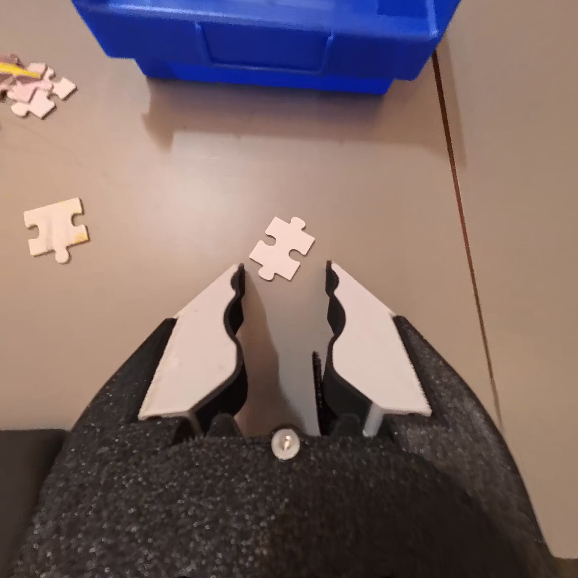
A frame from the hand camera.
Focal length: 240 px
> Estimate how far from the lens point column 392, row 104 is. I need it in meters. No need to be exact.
0.19
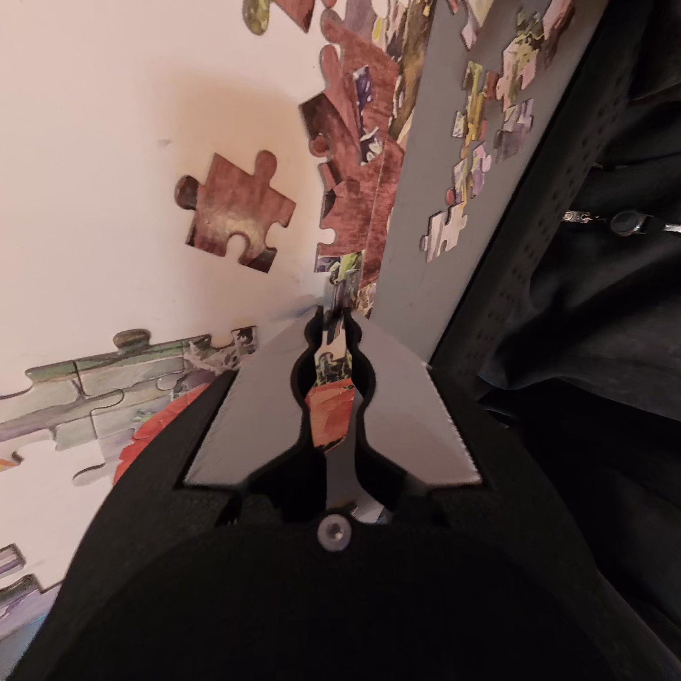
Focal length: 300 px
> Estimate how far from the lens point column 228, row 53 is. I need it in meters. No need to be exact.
0.09
